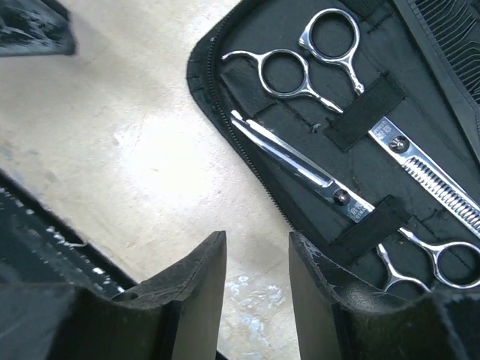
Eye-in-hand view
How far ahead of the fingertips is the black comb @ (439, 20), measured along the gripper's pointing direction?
2.8 in
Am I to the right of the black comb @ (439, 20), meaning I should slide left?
no
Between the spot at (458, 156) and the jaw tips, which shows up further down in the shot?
the jaw tips
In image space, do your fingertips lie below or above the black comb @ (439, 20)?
below
